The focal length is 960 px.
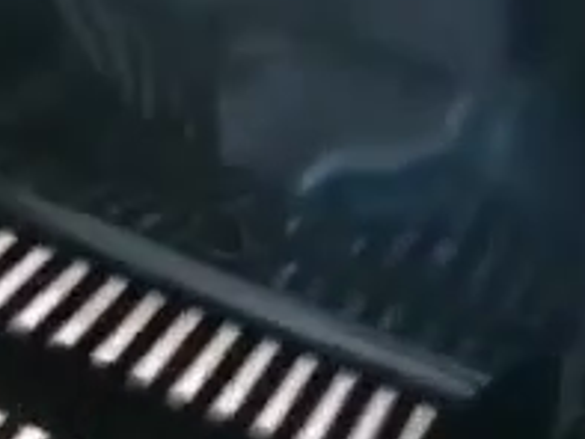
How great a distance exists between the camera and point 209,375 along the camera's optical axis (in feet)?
0.490

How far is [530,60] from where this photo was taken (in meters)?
0.119

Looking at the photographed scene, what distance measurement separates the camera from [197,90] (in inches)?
5.78

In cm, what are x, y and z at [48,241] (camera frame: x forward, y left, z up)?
(16.6, 3.6, -0.4)

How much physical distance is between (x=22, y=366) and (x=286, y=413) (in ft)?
0.124

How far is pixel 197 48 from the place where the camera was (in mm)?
143

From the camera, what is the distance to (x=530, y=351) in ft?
0.461

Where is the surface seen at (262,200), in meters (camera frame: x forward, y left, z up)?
(0.150, 0.004, 0.003)

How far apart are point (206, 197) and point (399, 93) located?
3.8cm

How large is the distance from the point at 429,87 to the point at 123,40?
0.046 m

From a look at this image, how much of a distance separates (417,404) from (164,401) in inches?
1.42

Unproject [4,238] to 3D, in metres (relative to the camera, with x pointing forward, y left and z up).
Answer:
(0.166, 0.043, -0.003)

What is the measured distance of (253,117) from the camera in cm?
14.4

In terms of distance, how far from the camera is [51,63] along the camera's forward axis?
157 mm

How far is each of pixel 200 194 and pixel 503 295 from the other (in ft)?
0.161

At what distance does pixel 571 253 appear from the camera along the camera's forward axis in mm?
130

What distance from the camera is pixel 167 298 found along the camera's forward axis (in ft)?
0.520

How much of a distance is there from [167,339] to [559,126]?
0.224ft
